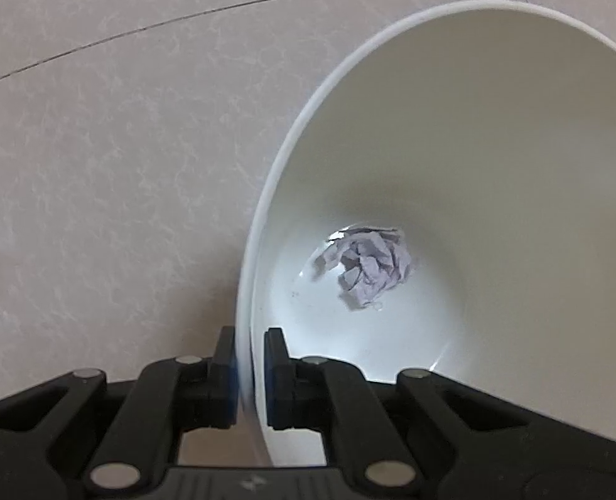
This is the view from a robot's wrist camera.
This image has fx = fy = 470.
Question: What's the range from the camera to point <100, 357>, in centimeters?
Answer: 36.6

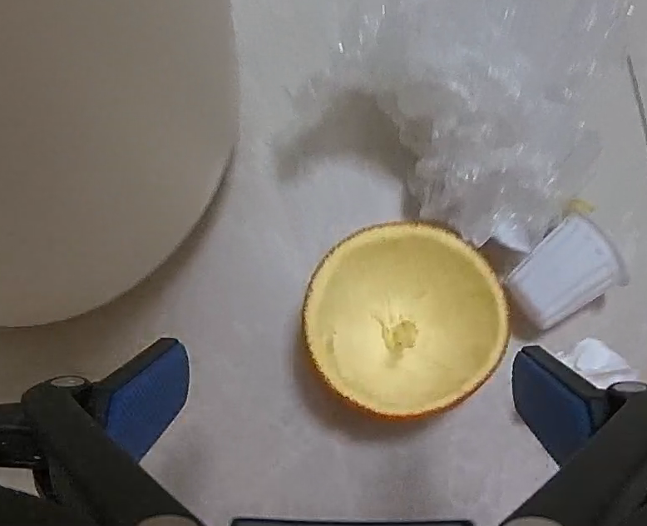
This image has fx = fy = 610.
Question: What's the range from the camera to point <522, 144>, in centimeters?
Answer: 22.3

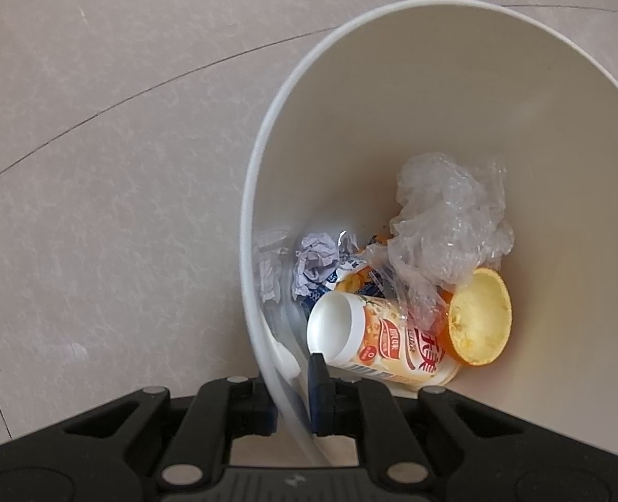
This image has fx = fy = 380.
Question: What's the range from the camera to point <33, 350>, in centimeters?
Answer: 34.1

